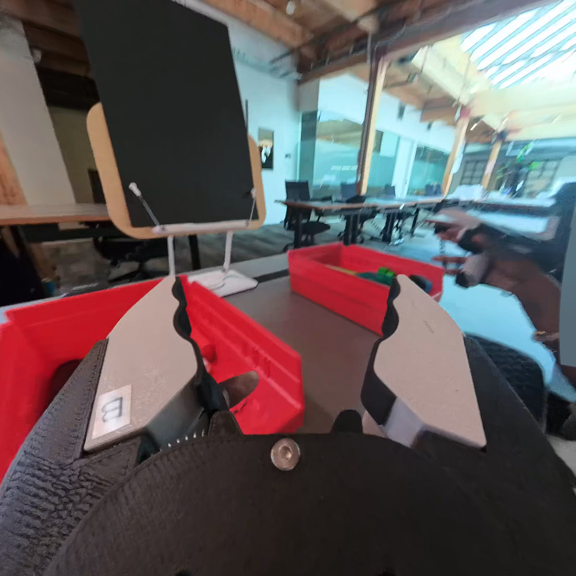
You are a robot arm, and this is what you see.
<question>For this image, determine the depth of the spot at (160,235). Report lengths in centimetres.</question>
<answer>About 49 cm</answer>
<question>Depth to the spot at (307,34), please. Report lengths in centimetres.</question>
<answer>About 434 cm</answer>
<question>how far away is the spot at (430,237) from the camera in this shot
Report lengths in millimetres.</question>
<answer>About 4837 mm</answer>
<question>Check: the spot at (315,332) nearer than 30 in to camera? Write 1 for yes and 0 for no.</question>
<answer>1</answer>
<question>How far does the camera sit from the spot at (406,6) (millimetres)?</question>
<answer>About 3498 mm</answer>
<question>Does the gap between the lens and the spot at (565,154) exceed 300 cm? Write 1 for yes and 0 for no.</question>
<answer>1</answer>
